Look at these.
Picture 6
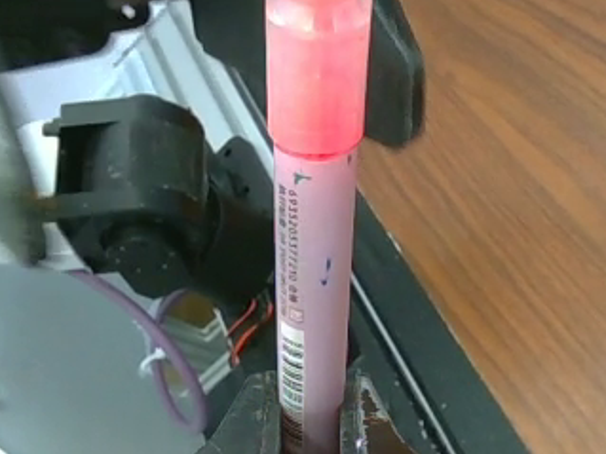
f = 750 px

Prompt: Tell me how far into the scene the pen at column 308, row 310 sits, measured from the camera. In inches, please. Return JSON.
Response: {"result_in": 4.3}

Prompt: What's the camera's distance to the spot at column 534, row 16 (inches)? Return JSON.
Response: {"result_in": 16.4}

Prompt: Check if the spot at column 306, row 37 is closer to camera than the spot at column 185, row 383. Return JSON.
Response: {"result": true}

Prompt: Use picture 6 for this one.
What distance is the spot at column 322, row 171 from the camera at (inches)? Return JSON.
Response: {"result_in": 3.8}

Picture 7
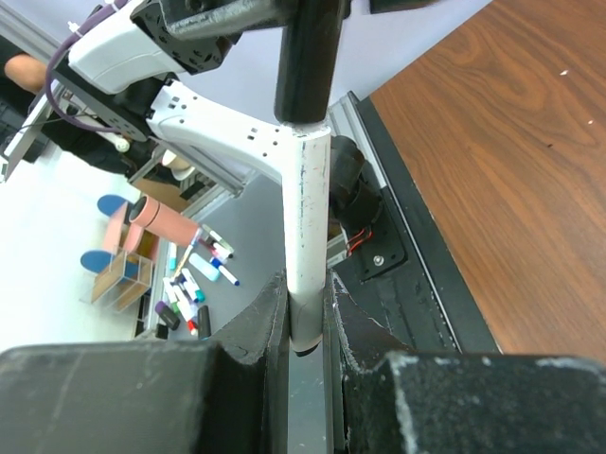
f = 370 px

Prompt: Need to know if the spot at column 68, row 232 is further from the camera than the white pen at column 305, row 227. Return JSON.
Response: {"result": true}

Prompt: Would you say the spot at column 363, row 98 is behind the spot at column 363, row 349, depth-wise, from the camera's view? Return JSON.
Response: {"result": true}

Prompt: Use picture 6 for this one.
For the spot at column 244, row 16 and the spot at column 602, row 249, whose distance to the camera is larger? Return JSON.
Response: {"result": "spot at column 602, row 249"}

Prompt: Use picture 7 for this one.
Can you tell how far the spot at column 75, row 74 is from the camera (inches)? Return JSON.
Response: {"result_in": 15.1}

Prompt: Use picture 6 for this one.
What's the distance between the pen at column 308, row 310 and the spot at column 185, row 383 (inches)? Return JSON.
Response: {"result_in": 14.9}

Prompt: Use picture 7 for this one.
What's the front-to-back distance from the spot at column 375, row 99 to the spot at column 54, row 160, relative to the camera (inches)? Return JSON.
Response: {"result_in": 71.8}

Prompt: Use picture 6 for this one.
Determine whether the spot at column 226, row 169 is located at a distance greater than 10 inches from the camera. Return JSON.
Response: {"result": true}

